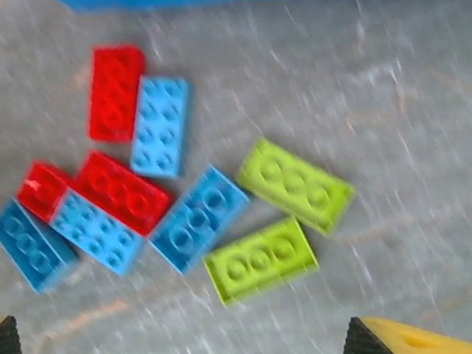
For an arm entering from the left edge of the camera's view, which of the studded light blue brick @ column 202, row 215 or the lime green lego @ column 313, row 196 is first in line? Return JSON.
=> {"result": "the studded light blue brick"}
Listing the lime green lego @ column 313, row 196 and the red lego @ column 105, row 182 by position from left to right, someone accidentally reversed the order. Which ended up last, the red lego @ column 105, row 182 or the lime green lego @ column 313, row 196? Return JSON.
=> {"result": "the red lego"}
Would pushing the red lego @ column 105, row 182 toward the gripper mean moving it leftward in the camera's view? Return JSON.
=> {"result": "no"}
